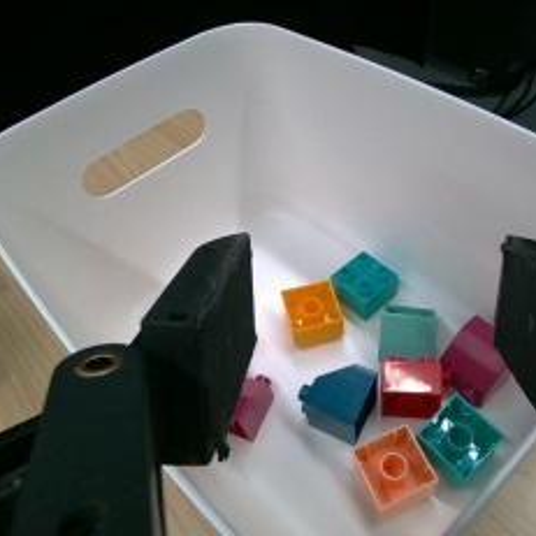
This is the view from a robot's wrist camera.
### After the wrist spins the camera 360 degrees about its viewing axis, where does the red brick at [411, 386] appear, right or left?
Right.

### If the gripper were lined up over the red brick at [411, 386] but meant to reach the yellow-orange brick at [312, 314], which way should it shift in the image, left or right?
Left.

